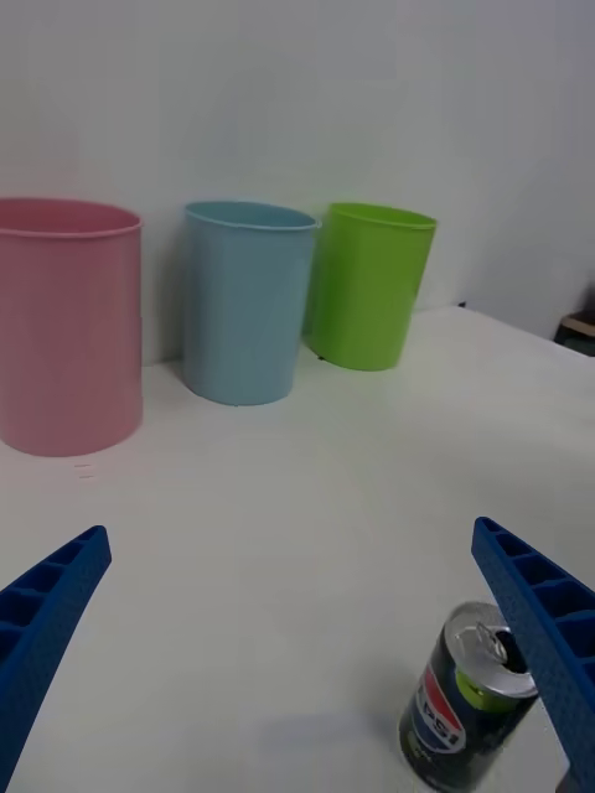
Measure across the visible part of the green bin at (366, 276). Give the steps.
Physical size ~ 26.6 cm
Edge pixels: (340, 364), (384, 207)
Apparent size = sqrt((384 - 340)**2 + (364 - 207)**2) = 163 px
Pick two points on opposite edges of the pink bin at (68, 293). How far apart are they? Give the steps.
Physical size ~ 26.7 cm
Edge pixels: (71, 201), (71, 454)
Apparent size = 454 - 201 = 253 px
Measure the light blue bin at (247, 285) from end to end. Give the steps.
Physical size ~ 26.5 cm
Edge pixels: (248, 404), (252, 204)
Apparent size = sqrt((252 - 248)**2 + (404 - 204)**2) = 200 px
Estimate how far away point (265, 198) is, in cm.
68.1
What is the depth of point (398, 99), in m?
0.737
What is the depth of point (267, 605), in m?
0.372
